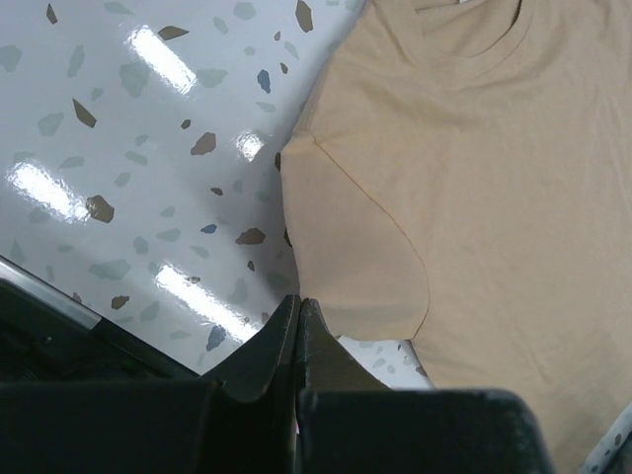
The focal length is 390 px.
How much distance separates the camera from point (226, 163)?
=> Roughly 27 centimetres from the viewpoint.
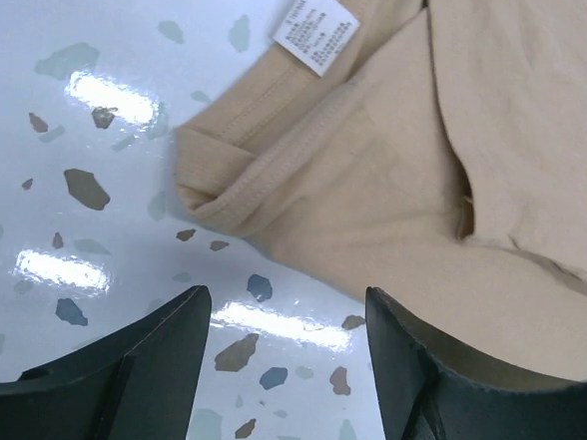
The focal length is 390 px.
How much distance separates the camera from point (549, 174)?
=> Roughly 25 centimetres from the viewpoint.
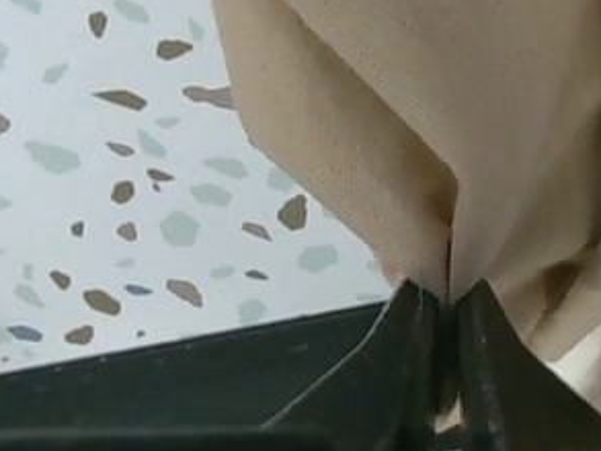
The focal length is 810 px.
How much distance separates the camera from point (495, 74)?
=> Roughly 13 centimetres from the viewpoint.
